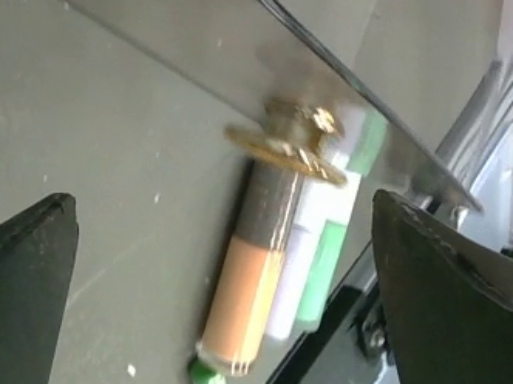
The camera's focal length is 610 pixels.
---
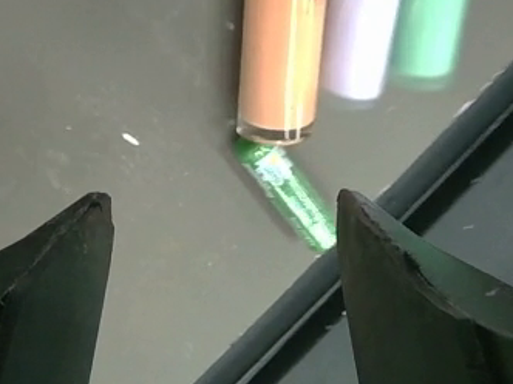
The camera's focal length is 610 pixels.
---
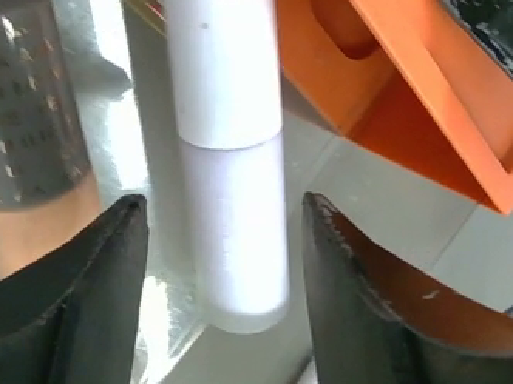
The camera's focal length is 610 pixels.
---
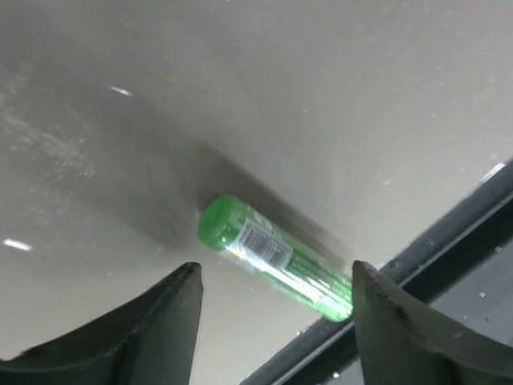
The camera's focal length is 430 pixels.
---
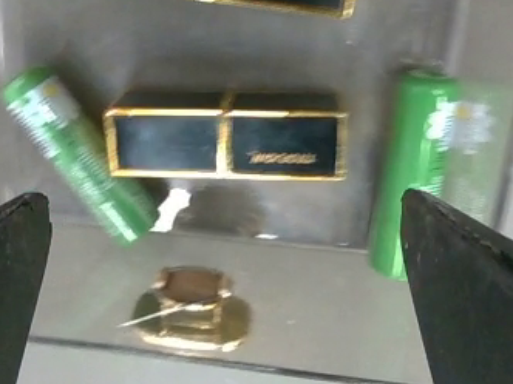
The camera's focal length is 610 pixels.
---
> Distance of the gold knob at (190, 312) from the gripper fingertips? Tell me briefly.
5.7 centimeters from the fingertips.
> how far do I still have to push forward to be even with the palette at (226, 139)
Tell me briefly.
I'd say 3.7 centimeters.
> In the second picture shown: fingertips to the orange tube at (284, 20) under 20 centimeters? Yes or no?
yes
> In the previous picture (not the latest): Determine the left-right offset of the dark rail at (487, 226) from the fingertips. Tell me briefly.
Roughly 9.9 centimeters right for the dark rail at (487, 226).
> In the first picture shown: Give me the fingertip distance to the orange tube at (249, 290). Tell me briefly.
About 19.2 centimeters.
